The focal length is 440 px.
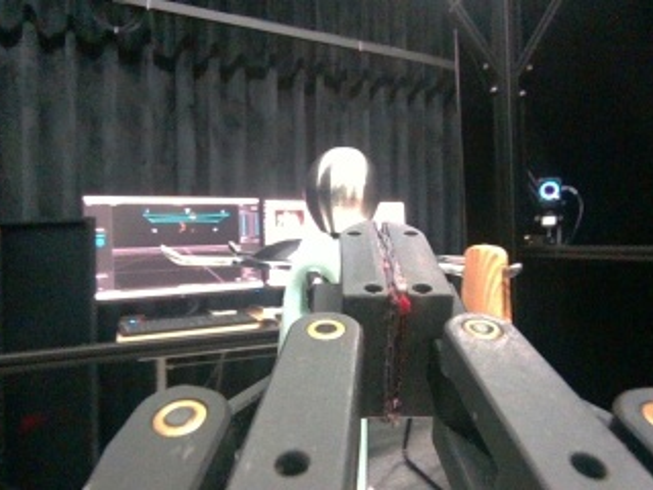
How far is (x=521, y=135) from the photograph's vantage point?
1.462m

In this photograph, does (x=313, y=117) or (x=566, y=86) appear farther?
(x=313, y=117)

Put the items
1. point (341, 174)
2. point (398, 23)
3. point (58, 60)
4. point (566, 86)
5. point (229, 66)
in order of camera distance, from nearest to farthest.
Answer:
point (341, 174)
point (566, 86)
point (58, 60)
point (229, 66)
point (398, 23)

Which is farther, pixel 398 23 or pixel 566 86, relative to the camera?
pixel 398 23

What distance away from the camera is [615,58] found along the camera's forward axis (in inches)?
49.35

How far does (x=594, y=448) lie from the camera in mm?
49

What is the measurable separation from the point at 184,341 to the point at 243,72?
4.696ft

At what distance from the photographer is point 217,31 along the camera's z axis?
6.534 feet

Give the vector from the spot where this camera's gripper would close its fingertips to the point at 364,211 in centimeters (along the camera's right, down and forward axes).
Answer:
(0.2, -1.5, 6.3)

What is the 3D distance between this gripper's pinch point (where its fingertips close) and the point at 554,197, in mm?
1497

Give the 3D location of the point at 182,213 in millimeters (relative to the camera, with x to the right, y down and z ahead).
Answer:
(-499, -110, 1552)

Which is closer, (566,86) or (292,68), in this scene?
(566,86)

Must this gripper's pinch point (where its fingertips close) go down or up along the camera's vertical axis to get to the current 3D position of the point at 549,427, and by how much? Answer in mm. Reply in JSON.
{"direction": "down", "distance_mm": 20}

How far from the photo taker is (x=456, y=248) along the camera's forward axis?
8.473 feet

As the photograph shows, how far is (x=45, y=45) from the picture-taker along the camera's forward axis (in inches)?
69.83

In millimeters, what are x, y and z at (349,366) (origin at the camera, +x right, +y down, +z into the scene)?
(3, 18, 64)

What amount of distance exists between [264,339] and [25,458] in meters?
1.210

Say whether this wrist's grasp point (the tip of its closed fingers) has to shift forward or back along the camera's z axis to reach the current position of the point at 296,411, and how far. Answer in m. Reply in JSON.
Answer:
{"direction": "back", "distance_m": 0.055}

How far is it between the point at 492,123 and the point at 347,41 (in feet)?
3.485

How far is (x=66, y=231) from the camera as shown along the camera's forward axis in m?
1.532

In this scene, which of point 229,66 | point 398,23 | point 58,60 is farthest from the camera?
point 398,23

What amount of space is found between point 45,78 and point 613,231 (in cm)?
211.1

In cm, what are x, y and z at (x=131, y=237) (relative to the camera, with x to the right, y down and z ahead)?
(-64.4, -2.3, 148.0)

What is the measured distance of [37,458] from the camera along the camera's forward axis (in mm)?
1607

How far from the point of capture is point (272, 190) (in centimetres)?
208.2

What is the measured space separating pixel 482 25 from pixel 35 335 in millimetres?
1959

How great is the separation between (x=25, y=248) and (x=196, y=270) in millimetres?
648
